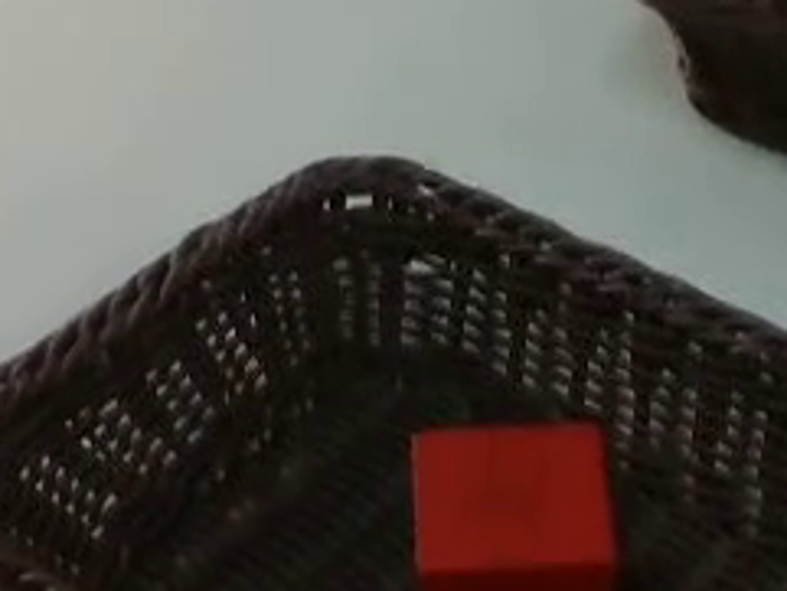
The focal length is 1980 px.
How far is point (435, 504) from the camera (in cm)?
49.7
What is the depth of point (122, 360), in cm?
55.1
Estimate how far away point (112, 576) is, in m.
0.55
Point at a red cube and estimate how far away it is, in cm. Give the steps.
Position in the image: (514, 497)
Endpoints: (416, 562), (615, 553)
Size in pixels = sqrt((615 - 416)**2 + (562 - 553)**2) = 199 px
Physical size ~ 4.8 cm
Distance = focal length * physical size / size in pixels = 1980 * 4.8 / 199 = 47.8 cm
